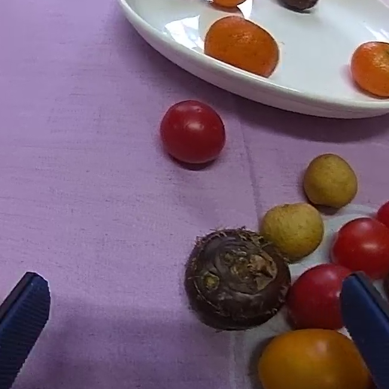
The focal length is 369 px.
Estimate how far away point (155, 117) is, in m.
0.201
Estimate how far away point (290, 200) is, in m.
0.180
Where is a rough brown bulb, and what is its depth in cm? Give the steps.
Pixel: (237, 279)
Edge pixels: (193, 248), (281, 307)
Span in pixels = √((281 − 193)² + (307 − 248)²) = 106 px
True span ≈ 4.1 cm
Distance = focal length × true span ÷ span in pixels = 369 × 4.1 ÷ 106 = 14.3 cm
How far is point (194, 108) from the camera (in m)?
0.174
